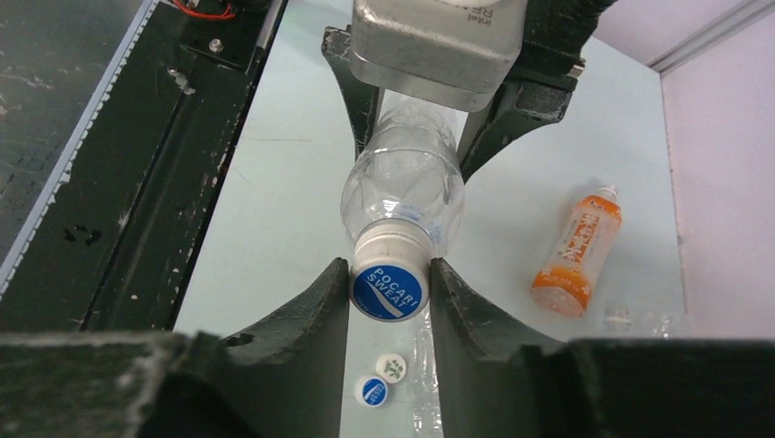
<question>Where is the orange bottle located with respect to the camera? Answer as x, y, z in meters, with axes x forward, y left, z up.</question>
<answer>(0.462, -0.203, -0.075)</answer>
